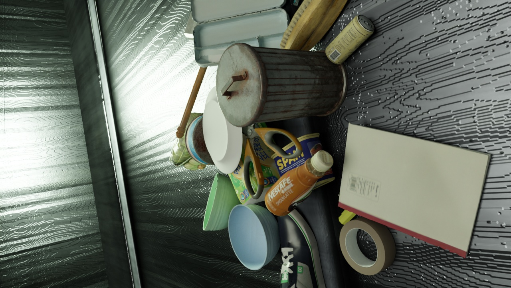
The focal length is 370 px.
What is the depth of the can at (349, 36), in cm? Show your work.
Edge pixels: (369, 19), (329, 60)
Real size: about 9.4 cm
Apparent size = sqrt((369 - 329)^2 + (60 - 19)^2) = 57 px
Distance from the camera = focal length * real size / apparent size = 370 * 9.4 / 57 = 61.0 cm
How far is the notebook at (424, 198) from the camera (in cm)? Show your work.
Edge pixels: (342, 172), (480, 203)
Real size: about 21.5 cm
Apparent size = sqrt((480 - 342)^2 + (203 - 172)^2) = 141 px
Distance from the camera = focal length * real size / apparent size = 370 * 21.5 / 141 = 56.4 cm
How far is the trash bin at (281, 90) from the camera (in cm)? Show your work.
Edge pixels: (215, 86), (346, 86)
Real size: about 22.4 cm
Apparent size = 346 - 215 = 131 px
Distance from the camera = focal length * real size / apparent size = 370 * 22.4 / 131 = 63.3 cm
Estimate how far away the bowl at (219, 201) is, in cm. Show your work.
Edge pixels: (225, 175), (210, 231)
Real size: about 14.6 cm
Apparent size = sqrt((225 - 210)^2 + (231 - 175)^2) = 58 px
Distance from the camera = focal length * real size / apparent size = 370 * 14.6 / 58 = 93.1 cm
